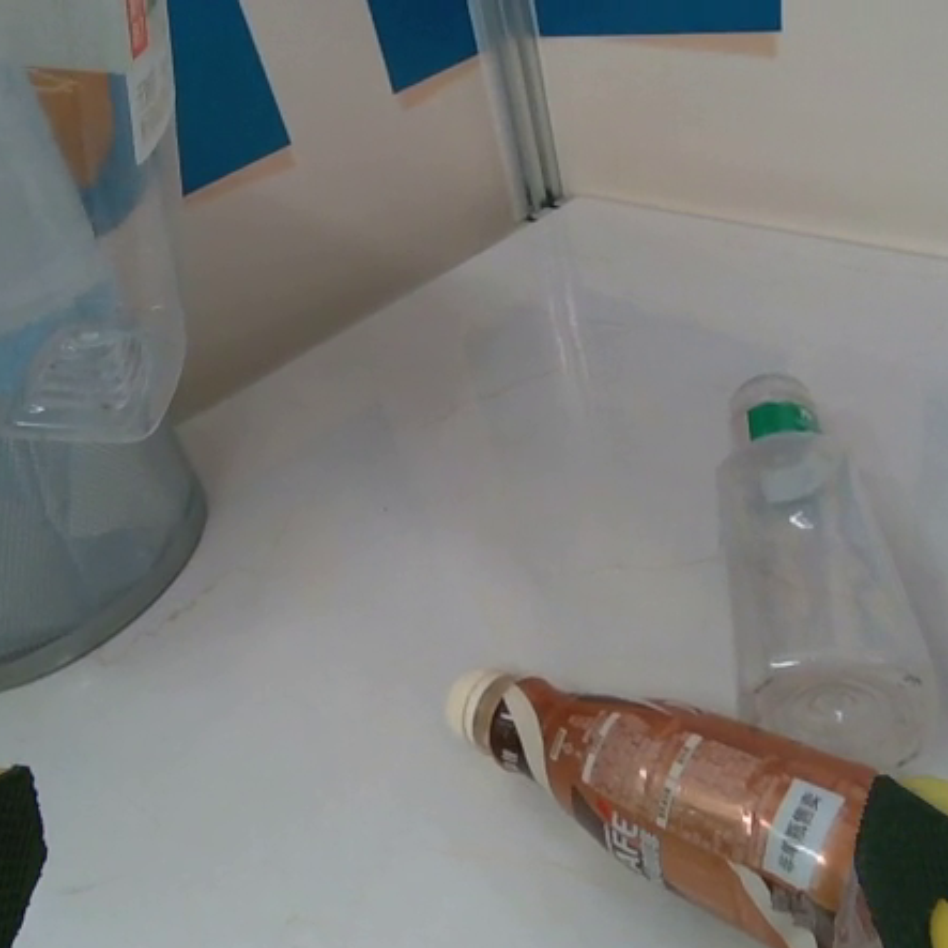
Question: select one, left or right: which side of the brown bottle at [724, 812] is the white bottle cap at [467, 694] on in the picture?
[A] left
[B] right
Answer: [A] left

Question: If the gripper moves 50 mm forward, will its fingertips overshoot the brown bottle at [724, 812]?
[A] Yes
[B] No
Answer: [B] No

